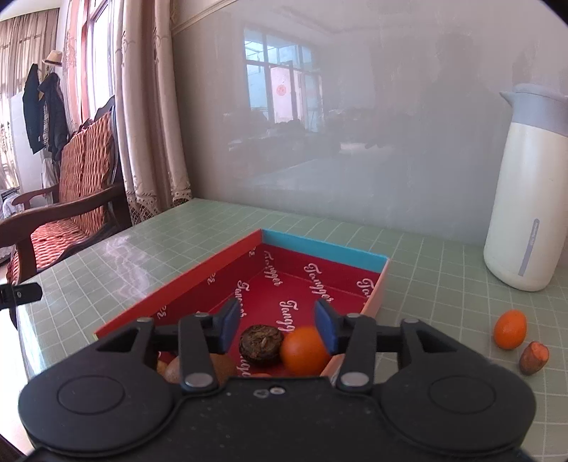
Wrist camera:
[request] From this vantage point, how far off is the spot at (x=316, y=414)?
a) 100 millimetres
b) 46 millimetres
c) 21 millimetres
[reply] b
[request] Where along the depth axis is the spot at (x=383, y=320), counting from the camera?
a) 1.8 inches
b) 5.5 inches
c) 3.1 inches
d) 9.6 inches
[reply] d
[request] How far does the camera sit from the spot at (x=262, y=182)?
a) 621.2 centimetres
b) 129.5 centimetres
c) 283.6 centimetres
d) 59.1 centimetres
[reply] d
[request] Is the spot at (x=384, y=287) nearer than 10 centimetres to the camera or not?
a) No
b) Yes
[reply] a
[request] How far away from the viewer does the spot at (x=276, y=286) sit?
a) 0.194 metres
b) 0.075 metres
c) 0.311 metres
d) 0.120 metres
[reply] c
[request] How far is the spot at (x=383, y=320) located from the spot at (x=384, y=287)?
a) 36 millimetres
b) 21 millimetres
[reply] a
